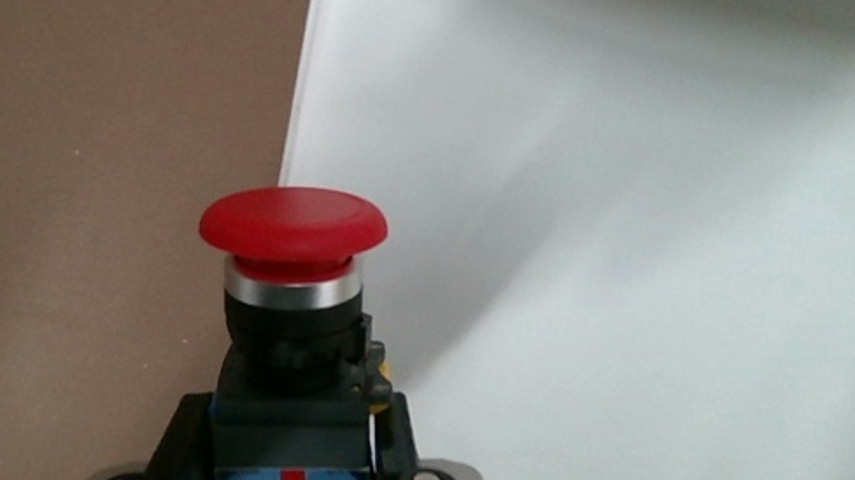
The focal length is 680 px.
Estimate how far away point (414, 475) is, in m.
0.118
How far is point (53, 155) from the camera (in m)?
0.327
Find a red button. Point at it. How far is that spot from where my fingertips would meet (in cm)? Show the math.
Where the fingertips would meet: pixel (292, 428), depth ≈ 16.4 cm
Red button: pixel (284, 232), depth ≈ 13.6 cm
Forward = object depth − fingertip depth = 13.6 − 16.4 = -2.8 cm
Right of the fingertips ≈ 0.0 cm
Down from the fingertips ≈ -5.0 cm
Distance = √(forward² + right² + down²) = √((-2.8)² + 0.0² + (-5.0)²) = 5.7 cm
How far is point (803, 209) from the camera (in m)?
0.203
